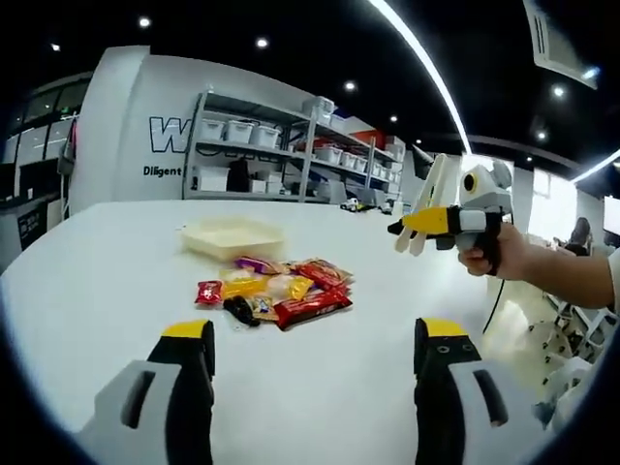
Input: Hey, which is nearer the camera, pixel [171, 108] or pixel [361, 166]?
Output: pixel [171, 108]
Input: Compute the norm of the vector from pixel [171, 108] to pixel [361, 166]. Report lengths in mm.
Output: 3167
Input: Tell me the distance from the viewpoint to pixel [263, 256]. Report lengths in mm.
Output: 346
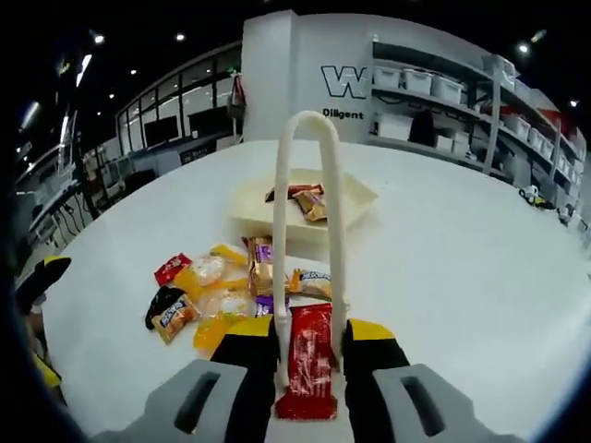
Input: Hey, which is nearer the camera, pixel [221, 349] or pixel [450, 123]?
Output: pixel [221, 349]
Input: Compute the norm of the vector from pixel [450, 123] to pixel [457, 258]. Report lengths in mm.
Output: 2670
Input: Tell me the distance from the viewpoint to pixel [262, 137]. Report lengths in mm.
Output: 2328
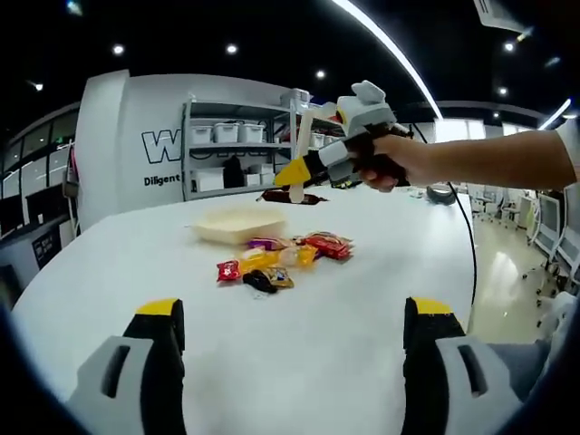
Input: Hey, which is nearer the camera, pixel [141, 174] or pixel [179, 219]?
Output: pixel [179, 219]
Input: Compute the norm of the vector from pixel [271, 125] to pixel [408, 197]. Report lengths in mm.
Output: 2716
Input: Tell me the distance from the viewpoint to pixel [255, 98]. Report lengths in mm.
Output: 2825
